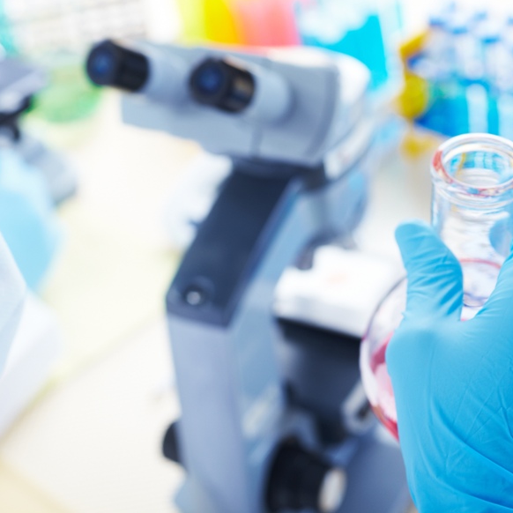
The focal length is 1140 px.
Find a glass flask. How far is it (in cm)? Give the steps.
Position in the image: (465, 231)
Edges: (373, 408), (508, 141)
Size in pixels = √((508 − 373)² + (408 − 141)²) = 299 px
Physical size ≈ 10.5 cm
Depth = focal length × physical size / size in pixels = 1140 × 10.5 / 299 = 40.0 cm
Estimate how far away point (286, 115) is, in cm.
52.5
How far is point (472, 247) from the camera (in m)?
0.418
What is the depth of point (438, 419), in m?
0.380
